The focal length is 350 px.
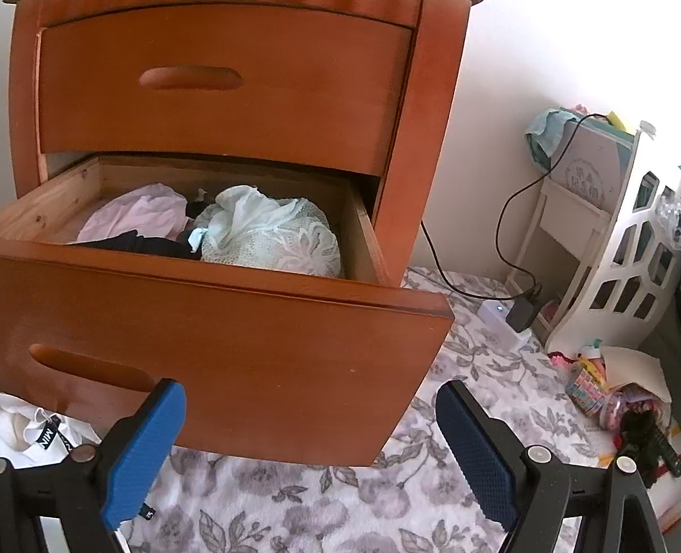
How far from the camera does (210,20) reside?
0.744 feet

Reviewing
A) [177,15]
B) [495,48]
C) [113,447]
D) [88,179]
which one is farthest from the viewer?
[495,48]

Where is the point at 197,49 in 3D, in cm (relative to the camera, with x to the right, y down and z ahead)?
(-12.2, -20.5, 24.1)

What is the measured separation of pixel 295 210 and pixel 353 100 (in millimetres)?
119

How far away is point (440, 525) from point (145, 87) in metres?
0.541

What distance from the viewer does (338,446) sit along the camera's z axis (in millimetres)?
209

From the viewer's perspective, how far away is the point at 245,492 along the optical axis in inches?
11.57

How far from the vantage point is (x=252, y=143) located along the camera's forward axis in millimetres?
295

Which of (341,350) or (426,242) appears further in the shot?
(426,242)

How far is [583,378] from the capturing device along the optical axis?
48.5 centimetres

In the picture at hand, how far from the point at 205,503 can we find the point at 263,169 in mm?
393

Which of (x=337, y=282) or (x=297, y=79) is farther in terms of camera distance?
(x=297, y=79)

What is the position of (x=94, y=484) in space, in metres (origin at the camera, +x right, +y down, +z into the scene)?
(-0.056, 0.049, 0.054)

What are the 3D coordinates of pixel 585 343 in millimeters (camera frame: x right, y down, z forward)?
(539, 139, 604)

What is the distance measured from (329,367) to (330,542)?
236 millimetres

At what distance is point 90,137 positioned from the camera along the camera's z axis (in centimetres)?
26.5

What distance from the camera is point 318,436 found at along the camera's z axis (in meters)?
0.201

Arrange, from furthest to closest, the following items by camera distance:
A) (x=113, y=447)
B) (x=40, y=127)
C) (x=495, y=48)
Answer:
(x=495, y=48) > (x=40, y=127) > (x=113, y=447)

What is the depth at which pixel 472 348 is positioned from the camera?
56.8 cm

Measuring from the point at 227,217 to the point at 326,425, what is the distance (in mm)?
182

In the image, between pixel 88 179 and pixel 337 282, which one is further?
pixel 88 179

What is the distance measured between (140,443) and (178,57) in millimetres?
311

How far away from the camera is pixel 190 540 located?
0.232 m
